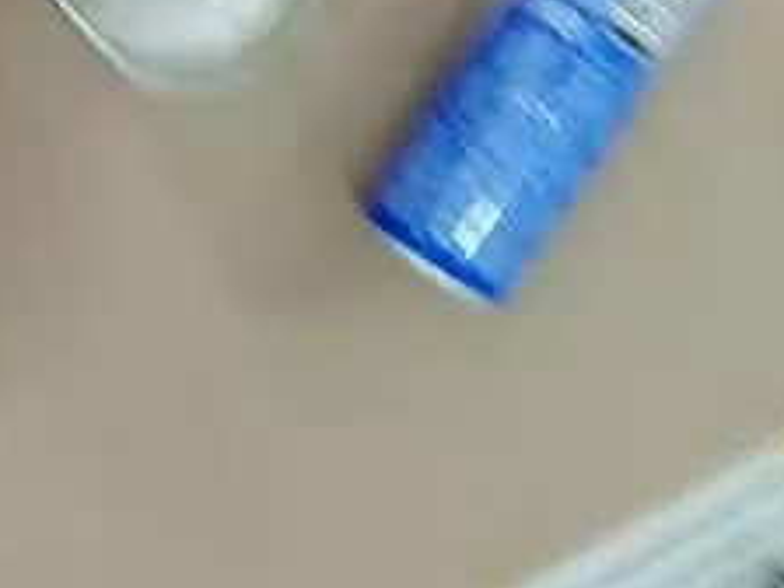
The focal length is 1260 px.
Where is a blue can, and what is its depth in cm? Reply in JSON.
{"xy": [544, 78], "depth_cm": 34.7}
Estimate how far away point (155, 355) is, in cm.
40.5
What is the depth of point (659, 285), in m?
0.452
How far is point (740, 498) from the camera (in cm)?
71.6
